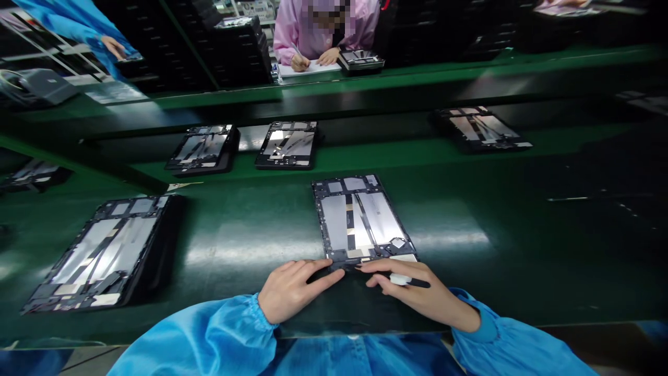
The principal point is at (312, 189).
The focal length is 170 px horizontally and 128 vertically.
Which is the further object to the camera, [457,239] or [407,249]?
[457,239]

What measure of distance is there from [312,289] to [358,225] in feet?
0.517

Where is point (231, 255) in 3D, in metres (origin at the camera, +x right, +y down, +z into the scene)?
(-0.160, 0.172, 0.327)

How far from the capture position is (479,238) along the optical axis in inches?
12.44

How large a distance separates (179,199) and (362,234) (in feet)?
1.449

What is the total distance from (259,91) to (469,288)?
43.06 inches

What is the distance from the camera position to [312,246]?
0.327 m

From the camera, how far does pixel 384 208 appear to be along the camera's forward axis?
0.338 metres

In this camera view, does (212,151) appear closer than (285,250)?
No

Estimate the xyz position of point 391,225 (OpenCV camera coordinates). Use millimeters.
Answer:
(150, 91, 316)

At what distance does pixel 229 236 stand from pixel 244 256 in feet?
0.220

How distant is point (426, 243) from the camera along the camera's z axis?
313mm

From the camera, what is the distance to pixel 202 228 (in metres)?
0.365

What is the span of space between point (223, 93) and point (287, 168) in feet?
2.276

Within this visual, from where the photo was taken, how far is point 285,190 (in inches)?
16.15

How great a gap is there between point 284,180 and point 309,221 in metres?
0.154

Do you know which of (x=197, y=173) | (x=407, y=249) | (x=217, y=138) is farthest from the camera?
(x=217, y=138)

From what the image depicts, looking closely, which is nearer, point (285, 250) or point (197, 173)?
point (285, 250)

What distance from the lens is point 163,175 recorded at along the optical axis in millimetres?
452

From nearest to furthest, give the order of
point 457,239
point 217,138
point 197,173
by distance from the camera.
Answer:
point 457,239 → point 197,173 → point 217,138

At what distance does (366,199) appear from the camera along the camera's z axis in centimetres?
35.0

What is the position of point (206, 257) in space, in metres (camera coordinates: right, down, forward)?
(-0.209, 0.178, 0.328)

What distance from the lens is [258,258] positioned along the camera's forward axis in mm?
320
